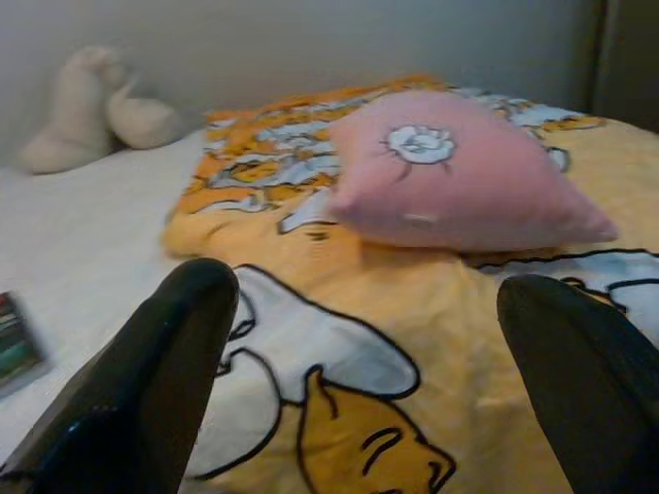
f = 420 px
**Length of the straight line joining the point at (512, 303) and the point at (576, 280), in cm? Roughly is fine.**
39 cm

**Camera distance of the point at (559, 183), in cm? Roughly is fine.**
41 cm

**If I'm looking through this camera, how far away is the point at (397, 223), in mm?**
397 mm

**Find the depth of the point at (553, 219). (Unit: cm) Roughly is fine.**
40 cm

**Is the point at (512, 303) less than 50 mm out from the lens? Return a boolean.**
false

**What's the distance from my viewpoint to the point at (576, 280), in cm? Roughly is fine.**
43 cm

